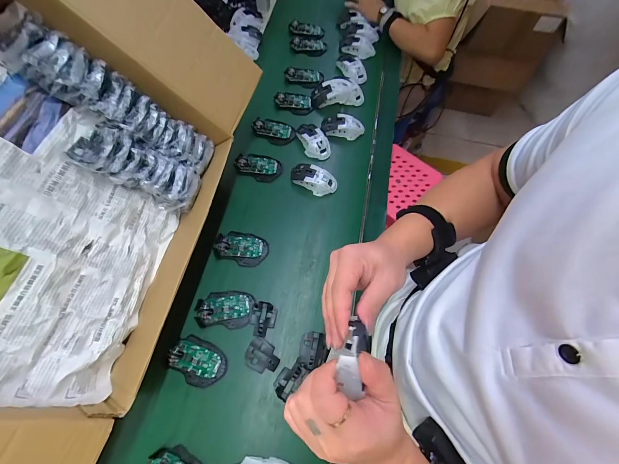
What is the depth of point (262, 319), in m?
0.56
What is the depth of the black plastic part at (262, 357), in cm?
53.8
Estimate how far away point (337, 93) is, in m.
0.77
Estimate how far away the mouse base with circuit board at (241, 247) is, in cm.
62.1
